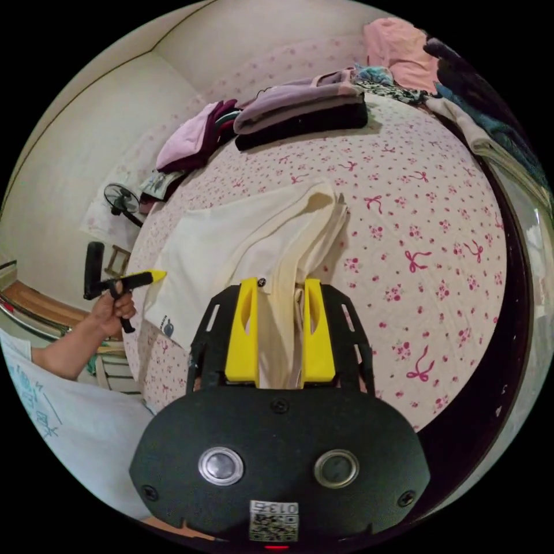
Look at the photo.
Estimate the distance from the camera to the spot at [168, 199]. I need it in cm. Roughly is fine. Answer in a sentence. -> The spot at [168, 199] sits about 64cm away.
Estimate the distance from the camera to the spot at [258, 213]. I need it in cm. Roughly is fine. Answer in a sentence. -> The spot at [258, 213] sits about 26cm away.
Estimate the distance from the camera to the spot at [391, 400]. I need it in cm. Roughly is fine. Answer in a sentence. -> The spot at [391, 400] sits about 12cm away.
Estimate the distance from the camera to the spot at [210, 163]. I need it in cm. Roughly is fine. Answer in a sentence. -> The spot at [210, 163] sits about 57cm away.
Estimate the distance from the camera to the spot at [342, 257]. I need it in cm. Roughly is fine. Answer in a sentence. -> The spot at [342, 257] sits about 20cm away.
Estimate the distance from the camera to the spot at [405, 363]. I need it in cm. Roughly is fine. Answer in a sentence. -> The spot at [405, 363] sits about 13cm away.
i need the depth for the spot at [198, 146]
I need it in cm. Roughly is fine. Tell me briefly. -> 50cm from the camera.
